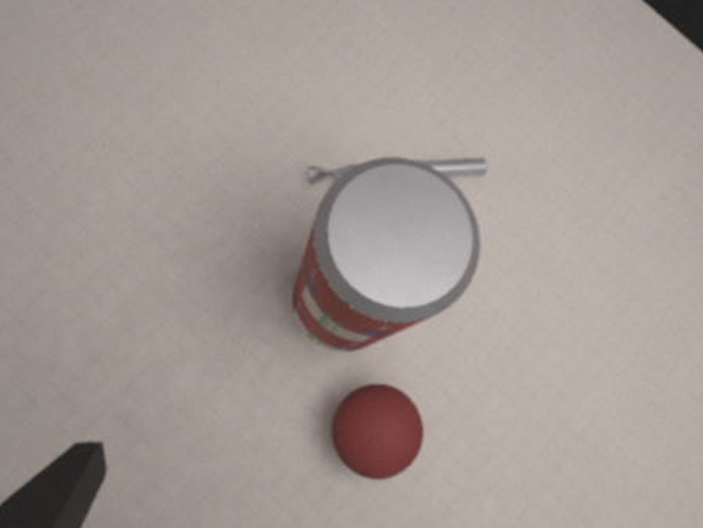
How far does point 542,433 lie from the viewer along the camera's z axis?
31.1 centimetres

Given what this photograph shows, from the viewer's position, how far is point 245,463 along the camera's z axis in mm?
287

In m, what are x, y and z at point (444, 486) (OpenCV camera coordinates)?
(0.047, 0.111, 0.298)

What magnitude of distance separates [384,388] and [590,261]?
0.147 m

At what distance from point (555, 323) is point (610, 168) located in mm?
101

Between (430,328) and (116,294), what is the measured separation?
0.160 meters

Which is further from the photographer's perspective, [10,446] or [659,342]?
[659,342]

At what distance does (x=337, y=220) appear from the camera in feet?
0.588

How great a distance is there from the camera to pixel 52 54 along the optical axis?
0.316 metres

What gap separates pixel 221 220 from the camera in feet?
1.019

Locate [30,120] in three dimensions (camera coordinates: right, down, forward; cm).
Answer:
(-16.6, -7.4, 30.7)

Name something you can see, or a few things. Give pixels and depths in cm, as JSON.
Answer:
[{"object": "ball", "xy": [376, 430], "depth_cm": 25.8}, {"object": "can", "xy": [384, 253], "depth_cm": 17.9}]

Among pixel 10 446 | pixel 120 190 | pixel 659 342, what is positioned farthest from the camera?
pixel 659 342

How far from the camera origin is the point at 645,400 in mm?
324

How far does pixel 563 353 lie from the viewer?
323 millimetres

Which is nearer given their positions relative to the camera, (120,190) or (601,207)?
(120,190)

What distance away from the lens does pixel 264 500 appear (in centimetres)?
28.5

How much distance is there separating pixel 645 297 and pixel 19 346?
0.329 meters
